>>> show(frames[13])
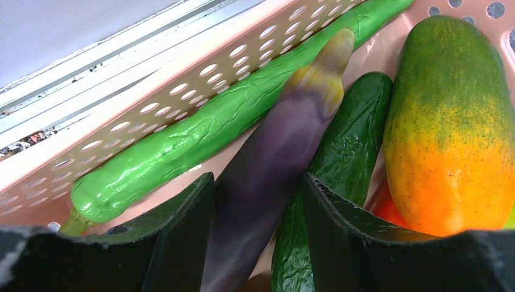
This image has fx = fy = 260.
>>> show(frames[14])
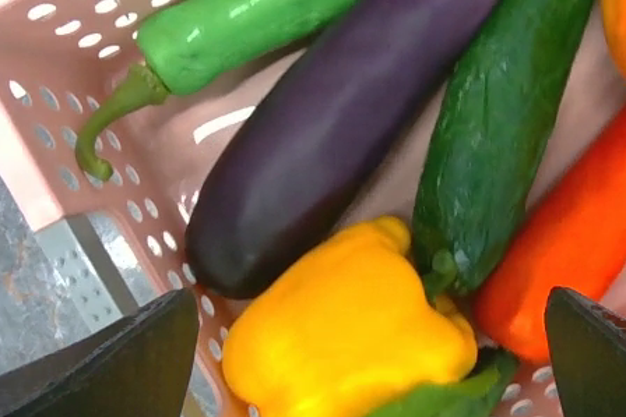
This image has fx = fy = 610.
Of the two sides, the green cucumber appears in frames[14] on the right.
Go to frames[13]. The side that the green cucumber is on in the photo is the left.
